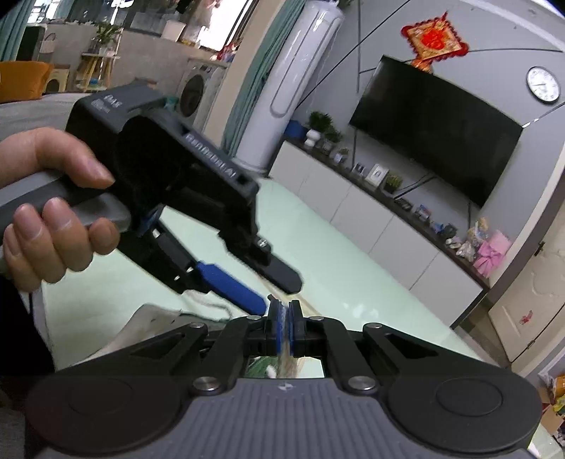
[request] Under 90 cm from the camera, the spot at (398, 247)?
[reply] no
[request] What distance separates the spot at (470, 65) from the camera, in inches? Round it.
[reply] It's 56 in away.
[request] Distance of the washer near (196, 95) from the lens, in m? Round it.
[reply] Roughly 2.66 m from the viewpoint.
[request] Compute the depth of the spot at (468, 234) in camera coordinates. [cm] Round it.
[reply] Close to 171 cm.
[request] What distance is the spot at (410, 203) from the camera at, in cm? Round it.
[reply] It's 204 cm away.
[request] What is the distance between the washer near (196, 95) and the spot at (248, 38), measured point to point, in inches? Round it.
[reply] About 37 in.
